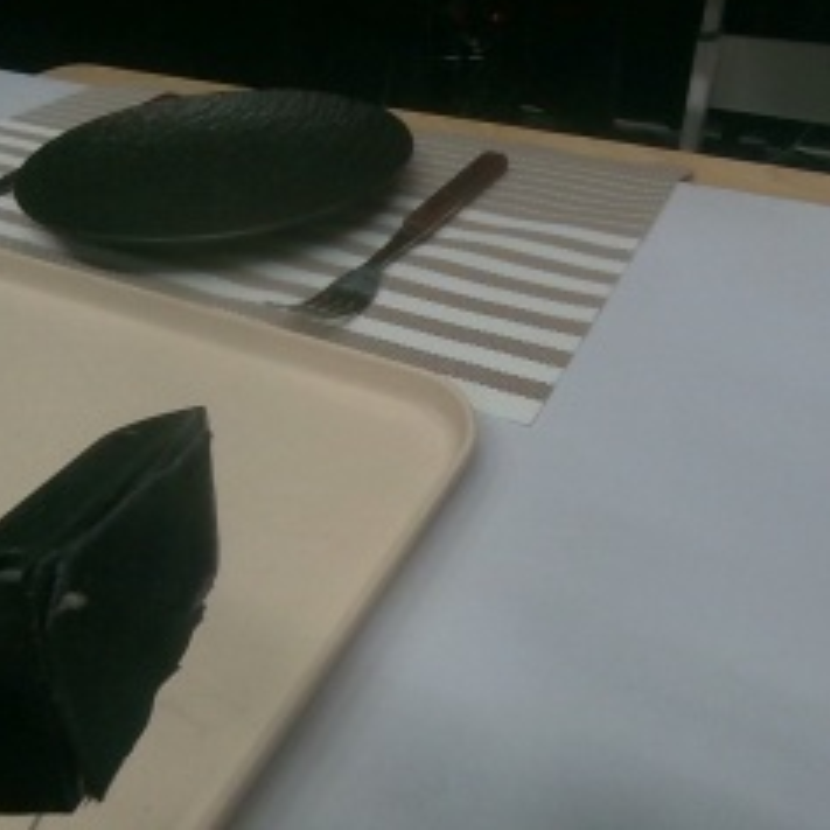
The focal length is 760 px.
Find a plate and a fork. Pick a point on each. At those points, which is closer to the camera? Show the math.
Plate: pixel (201, 169), depth ≈ 42.9 cm
Fork: pixel (348, 295), depth ≈ 33.3 cm
Compare the depths: 33.3 < 42.9
Closer: fork
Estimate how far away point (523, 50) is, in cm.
193.4
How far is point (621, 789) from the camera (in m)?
0.172
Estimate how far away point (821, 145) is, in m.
1.936
